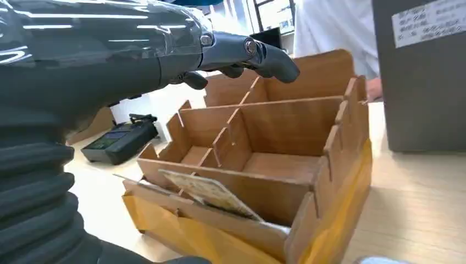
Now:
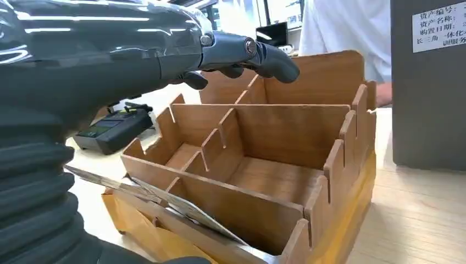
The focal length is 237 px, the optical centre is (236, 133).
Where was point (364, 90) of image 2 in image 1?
[354, 83]
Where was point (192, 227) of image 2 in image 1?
[212, 211]
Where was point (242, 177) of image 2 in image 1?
[252, 169]
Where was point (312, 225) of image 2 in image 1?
[318, 198]
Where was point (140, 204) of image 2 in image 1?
[162, 198]
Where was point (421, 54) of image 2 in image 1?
[404, 48]
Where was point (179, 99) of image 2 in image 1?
[186, 105]
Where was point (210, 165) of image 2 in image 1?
[221, 161]
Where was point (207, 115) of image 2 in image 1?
[214, 117]
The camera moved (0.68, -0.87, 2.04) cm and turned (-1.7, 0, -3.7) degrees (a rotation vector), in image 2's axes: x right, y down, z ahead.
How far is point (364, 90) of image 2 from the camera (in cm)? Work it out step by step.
In image 1: (354, 83)
Lens distortion: small
Without the rotation = (354, 83) rotated by (1.7, 0, 3.7) degrees = (358, 83)
Disparity in y = 83 − 90 = -7 px, too small to triangulate
Estimated depth ≈ 15.2 cm
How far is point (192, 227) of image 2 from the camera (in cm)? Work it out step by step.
In image 1: (212, 211)
Lens distortion: small
Without the rotation = (212, 211) rotated by (1.7, 0, 3.7) degrees = (208, 202)
Disparity in y = 202 − 227 = -25 px
Pixels from centre = 202 − 133 = 69 px
Depth = (focal length × move down − pixels from centre × move ahead) ÷ disparity = (237 × (-0.87) − 69 × 2.04) ÷ (-25) = (-206.19 − 140.76) ÷ (-25) = -346.95 ÷ (-25) = 13.9 cm
